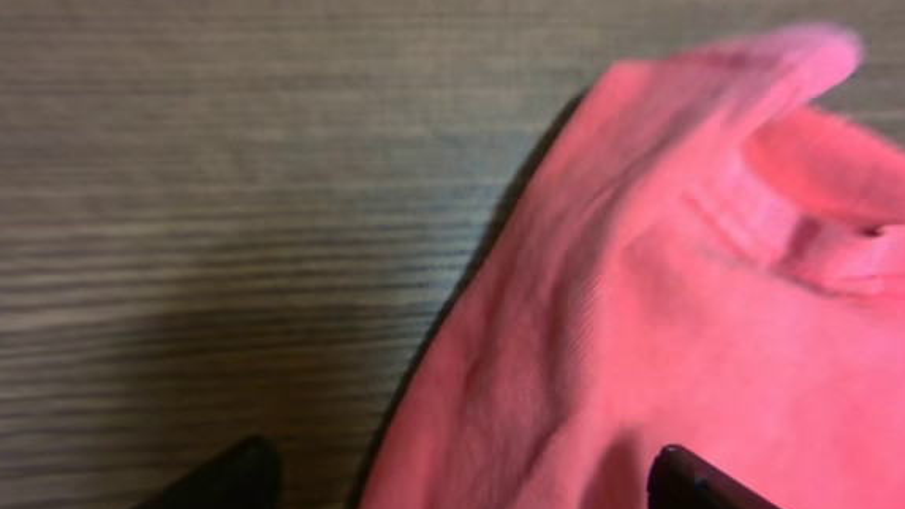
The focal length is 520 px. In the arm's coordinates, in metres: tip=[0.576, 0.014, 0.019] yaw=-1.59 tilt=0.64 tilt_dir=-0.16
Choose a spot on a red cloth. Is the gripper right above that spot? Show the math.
Red cloth: pixel (717, 297)
Going straight down, the gripper lands at: (457, 453)
Offset right in the picture ~ 0.057 m
Offset up in the picture ~ 0.034 m
Picture right, in the arm's axes = (cos(yaw), sin(yaw)) = (cos(-1.59), sin(-1.59)) = (-0.019, -1.000)
Picture up, in the arm's axes = (-sin(yaw), cos(yaw)) = (1.000, -0.019)
Move = offset right * picture right + offset up * picture up = 0.057 * (-0.019, -1.000) + 0.034 * (1.000, -0.019) = (0.033, -0.058) m
Goal = tip + move = (0.576, 0.014) + (0.033, -0.058) = (0.609, -0.044) m
Length of the move = sqrt(0.033**2 + (-0.058)**2) = 0.067 m
Lined up (within 0.02 m)? 0.067 >= 0.02, so no
